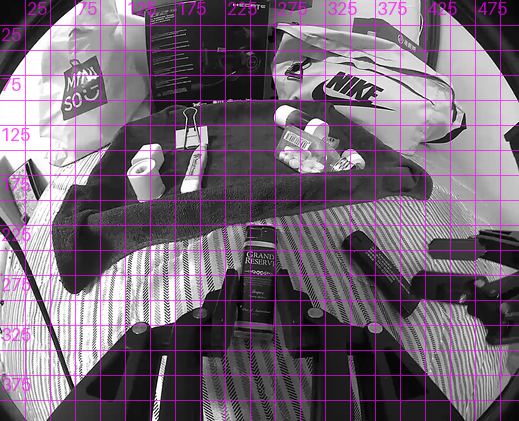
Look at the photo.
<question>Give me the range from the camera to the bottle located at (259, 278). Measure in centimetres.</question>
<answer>11.9</answer>
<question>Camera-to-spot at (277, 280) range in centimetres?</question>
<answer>11.2</answer>
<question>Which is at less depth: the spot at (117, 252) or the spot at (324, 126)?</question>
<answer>spot at (117, 252)</answer>
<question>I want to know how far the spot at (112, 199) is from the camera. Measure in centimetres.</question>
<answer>15.4</answer>
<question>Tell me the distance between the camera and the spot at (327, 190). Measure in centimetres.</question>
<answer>14.9</answer>
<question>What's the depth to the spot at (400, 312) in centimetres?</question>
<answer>10.4</answer>
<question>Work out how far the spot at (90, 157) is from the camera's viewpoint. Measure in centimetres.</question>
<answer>23.8</answer>
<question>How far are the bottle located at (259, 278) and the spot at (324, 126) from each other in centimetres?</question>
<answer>20.4</answer>
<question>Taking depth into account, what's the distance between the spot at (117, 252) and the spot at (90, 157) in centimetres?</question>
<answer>24.4</answer>
